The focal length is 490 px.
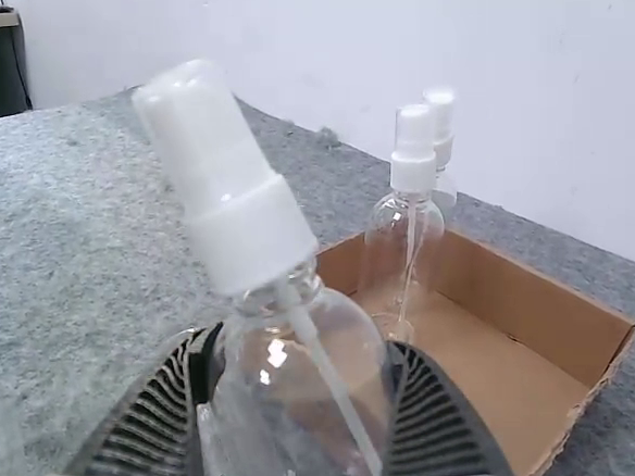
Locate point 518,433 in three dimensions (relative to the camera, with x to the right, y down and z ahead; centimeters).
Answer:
(10.9, 10.6, 26.5)

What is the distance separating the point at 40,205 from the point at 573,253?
0.454 m

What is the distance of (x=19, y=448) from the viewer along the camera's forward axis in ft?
0.781

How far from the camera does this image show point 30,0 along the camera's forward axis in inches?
40.23

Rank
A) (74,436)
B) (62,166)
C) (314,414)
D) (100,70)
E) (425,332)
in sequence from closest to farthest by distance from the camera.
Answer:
(314,414) → (74,436) → (425,332) → (62,166) → (100,70)

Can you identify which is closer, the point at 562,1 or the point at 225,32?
the point at 562,1

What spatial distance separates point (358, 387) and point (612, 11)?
1.252 feet

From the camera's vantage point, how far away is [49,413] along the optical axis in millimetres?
256

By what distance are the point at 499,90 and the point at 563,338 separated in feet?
0.789

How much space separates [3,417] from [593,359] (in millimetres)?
325

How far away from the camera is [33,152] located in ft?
1.653

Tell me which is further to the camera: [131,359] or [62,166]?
[62,166]

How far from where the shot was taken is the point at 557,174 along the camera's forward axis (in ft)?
1.417

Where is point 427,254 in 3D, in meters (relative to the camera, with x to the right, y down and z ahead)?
(0.067, 0.010, 0.294)

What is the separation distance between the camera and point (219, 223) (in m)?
0.087

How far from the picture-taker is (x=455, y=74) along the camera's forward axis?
46.0 centimetres

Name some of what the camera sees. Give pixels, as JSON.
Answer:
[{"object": "clear bottle", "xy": [291, 374]}]

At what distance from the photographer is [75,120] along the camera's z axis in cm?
58.1
